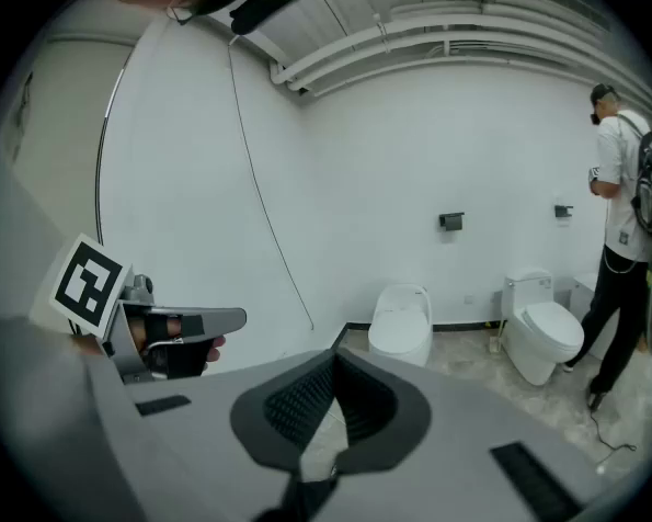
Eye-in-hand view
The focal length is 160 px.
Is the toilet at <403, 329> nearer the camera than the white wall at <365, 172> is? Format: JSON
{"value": true}
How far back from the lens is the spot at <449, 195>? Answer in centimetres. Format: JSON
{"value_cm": 107.4}
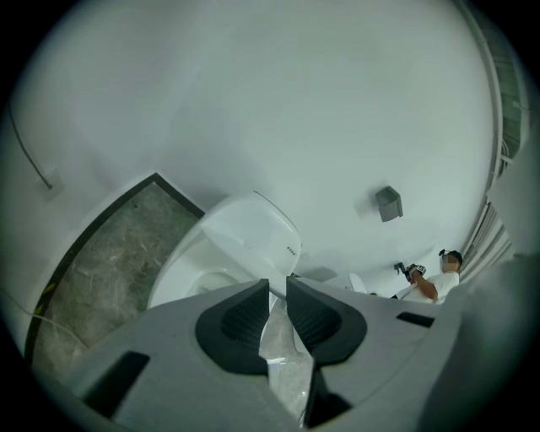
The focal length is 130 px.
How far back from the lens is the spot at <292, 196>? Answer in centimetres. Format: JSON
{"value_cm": 68.2}
